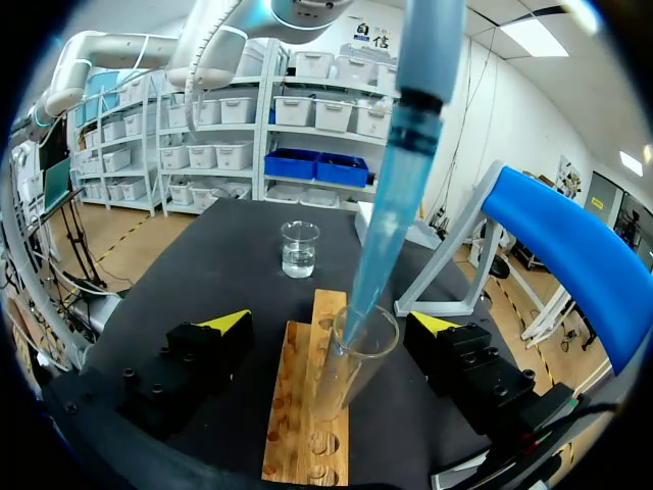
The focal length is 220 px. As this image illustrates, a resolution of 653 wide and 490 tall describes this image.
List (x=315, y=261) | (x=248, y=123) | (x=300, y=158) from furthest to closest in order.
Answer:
(x=300, y=158) → (x=248, y=123) → (x=315, y=261)

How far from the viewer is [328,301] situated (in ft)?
0.738

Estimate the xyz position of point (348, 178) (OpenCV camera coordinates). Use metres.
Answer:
(0.136, -0.474, 1.648)

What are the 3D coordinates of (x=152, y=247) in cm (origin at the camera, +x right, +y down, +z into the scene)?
(-159.4, 8.2, 143.4)

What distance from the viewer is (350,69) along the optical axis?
128.6 cm

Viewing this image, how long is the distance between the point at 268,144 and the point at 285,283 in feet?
5.835

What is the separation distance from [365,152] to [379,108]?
0.802m

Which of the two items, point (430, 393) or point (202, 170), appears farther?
point (202, 170)

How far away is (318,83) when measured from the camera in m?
1.317

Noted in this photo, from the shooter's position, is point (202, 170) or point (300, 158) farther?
point (300, 158)

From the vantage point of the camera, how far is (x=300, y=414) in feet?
0.529

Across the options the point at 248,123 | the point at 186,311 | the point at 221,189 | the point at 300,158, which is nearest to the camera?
the point at 186,311

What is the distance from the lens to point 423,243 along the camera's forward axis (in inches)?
20.17

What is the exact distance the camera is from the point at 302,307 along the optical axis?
31.9 cm

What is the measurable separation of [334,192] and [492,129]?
218.6cm

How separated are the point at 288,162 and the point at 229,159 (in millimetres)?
573

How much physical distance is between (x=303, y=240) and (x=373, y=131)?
1479 millimetres

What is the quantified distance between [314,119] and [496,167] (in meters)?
1.667

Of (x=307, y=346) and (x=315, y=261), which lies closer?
(x=307, y=346)

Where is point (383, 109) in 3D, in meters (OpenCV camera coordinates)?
(0.376, -0.929, 1.327)

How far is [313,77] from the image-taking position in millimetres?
1311

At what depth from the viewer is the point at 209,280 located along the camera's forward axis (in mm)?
329

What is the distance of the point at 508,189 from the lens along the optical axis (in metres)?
0.184
